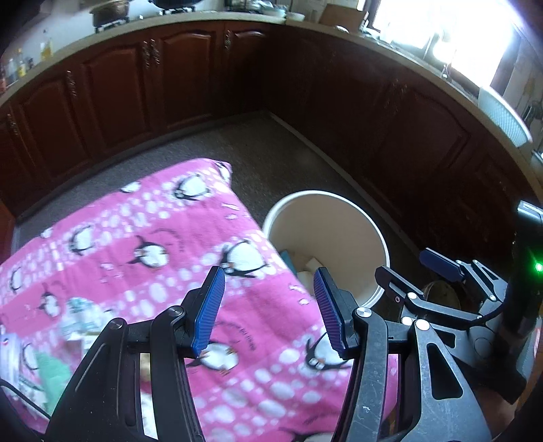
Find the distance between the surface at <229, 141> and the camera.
Approximately 122.8 cm.
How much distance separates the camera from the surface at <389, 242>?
I'd say 96.1 cm.
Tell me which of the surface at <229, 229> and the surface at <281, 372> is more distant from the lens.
The surface at <229, 229> lies farther out.
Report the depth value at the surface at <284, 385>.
The depth is 15.6 cm.
